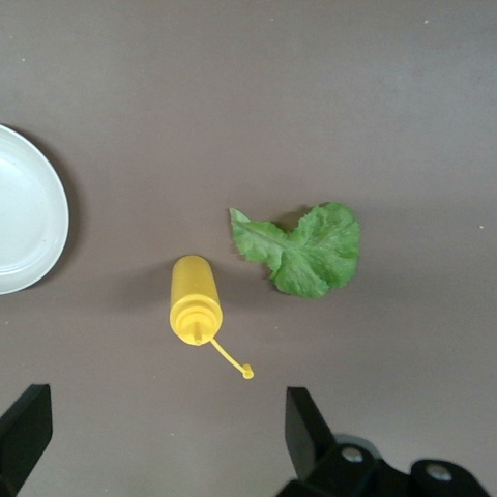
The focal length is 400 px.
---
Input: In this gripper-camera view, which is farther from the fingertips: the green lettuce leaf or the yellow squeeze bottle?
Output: The green lettuce leaf.
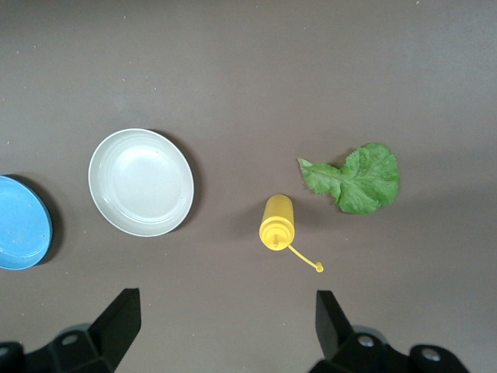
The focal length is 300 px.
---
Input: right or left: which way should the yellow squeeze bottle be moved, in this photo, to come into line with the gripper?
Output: Left.
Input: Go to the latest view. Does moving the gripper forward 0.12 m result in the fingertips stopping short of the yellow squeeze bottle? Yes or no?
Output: Yes.
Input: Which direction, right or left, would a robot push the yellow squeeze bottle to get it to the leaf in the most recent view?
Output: Right.
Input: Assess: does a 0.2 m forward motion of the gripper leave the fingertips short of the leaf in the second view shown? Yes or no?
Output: Yes.
